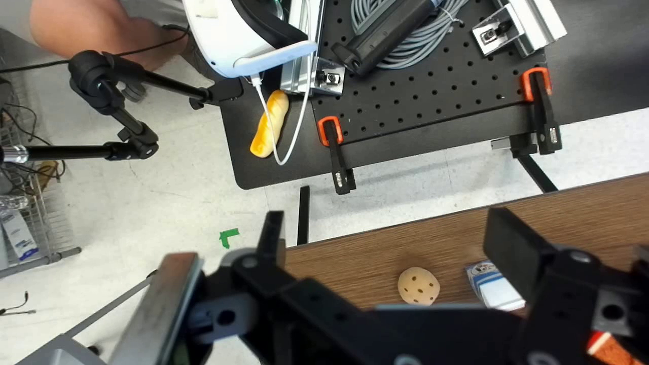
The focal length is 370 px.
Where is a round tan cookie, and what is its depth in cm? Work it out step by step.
Pixel: (418, 284)
Opposite edges: (397, 283), (439, 288)
Size in the image = √((439 - 397)² + (288 - 283)²) = 42 px
Real size ≈ 5.9 cm
Depth = focal length · real size / size in the image = 370 · 5.9 / 42 = 52.0 cm
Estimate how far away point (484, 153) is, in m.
1.266
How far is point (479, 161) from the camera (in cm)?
126.8
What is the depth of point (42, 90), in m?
1.434
